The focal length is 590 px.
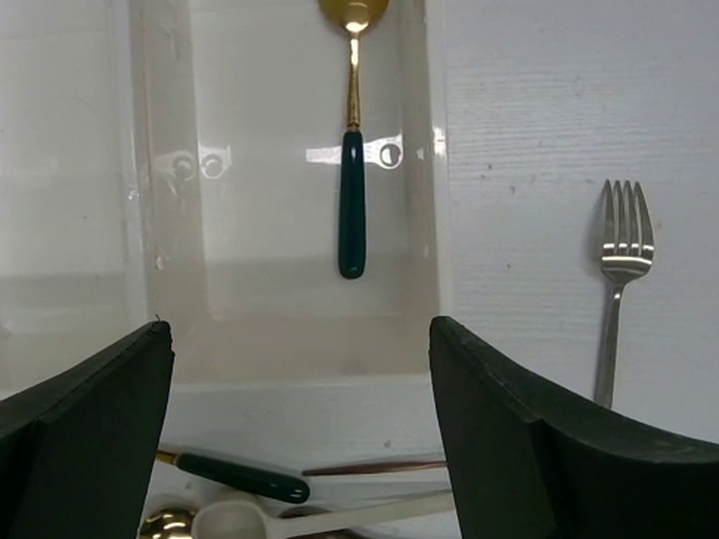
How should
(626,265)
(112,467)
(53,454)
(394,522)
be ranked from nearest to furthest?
(53,454)
(112,467)
(626,265)
(394,522)

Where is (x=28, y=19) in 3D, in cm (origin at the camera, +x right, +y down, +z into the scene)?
(-20.1, -15.2, 33.5)

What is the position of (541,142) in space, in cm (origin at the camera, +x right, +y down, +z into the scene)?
(10.4, -7.3, 34.2)

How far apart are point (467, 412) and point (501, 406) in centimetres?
2.3

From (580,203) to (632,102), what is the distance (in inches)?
2.49

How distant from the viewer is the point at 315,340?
12.95 inches

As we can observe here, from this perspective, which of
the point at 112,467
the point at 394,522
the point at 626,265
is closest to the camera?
the point at 112,467

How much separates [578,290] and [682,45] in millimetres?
150

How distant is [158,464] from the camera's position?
0.37 m

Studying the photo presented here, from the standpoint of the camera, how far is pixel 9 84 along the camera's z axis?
33.9 cm

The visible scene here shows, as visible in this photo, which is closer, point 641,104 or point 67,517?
point 67,517

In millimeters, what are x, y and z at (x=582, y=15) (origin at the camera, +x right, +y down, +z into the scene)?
(126, -144, 335)

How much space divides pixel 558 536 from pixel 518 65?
0.31 m

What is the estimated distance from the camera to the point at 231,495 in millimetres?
361

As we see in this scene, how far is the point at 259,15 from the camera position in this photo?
1.089ft

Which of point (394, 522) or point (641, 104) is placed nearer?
point (641, 104)

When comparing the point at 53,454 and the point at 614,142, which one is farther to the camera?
the point at 614,142

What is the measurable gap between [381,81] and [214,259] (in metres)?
0.14

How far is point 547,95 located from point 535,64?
19 mm

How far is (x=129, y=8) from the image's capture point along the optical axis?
0.820ft

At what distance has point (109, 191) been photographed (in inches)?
13.56

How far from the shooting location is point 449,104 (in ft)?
1.12

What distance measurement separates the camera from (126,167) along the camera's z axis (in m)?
0.25
